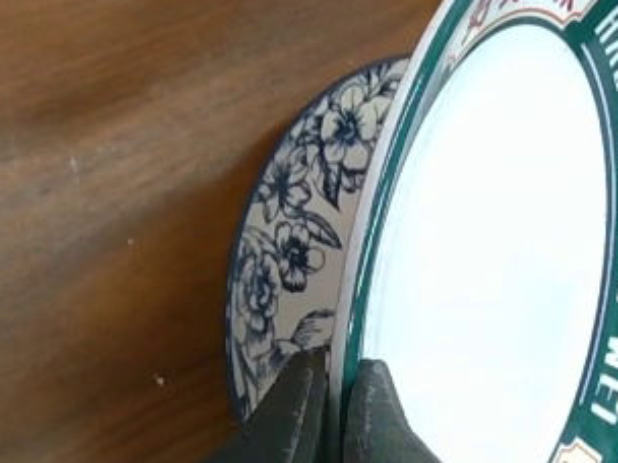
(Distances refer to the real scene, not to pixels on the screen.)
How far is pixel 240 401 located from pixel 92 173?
0.286ft

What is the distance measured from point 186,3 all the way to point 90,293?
0.11 meters

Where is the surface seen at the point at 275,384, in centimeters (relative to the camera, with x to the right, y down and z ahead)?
(-0.5, 2.4, 12.3)

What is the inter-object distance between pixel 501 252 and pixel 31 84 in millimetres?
155

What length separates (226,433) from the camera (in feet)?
0.89

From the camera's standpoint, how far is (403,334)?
18.4 cm

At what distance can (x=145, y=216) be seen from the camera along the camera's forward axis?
26.9 centimetres

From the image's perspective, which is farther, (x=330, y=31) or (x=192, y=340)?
(x=330, y=31)

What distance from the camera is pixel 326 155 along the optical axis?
0.952ft

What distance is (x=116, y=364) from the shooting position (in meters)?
0.26

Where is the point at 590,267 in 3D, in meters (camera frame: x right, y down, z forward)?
(0.098, 0.012, 0.268)

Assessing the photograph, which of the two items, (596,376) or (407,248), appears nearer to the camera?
(407,248)

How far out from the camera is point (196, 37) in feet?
0.94

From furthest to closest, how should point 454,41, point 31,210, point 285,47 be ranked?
1. point 285,47
2. point 31,210
3. point 454,41

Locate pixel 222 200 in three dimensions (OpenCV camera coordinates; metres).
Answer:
(-0.030, -0.011, 0.284)

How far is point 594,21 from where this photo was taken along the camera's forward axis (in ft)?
0.72

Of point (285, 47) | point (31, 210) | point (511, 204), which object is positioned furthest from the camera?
point (285, 47)

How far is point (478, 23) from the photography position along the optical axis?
170 mm

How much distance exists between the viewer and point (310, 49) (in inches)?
12.22

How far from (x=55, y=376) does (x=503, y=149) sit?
0.15 meters

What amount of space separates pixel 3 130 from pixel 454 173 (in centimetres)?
14.3

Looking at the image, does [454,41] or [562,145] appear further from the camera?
[562,145]

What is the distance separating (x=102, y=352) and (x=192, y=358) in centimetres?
3.0
